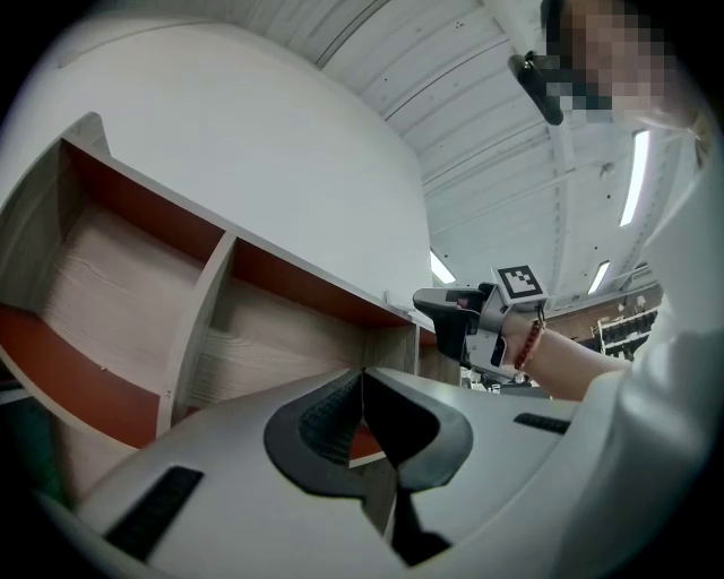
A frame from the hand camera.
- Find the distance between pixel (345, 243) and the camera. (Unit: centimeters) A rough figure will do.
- 41 cm, roughly.
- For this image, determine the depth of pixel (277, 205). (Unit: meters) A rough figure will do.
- 0.31 m or so.
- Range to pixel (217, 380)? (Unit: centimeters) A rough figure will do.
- It's about 18 cm away.
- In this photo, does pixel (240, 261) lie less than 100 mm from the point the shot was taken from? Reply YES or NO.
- NO
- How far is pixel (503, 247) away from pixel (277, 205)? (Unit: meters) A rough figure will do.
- roughly 2.92 m
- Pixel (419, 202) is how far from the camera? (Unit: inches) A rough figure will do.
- About 35 in from the camera.
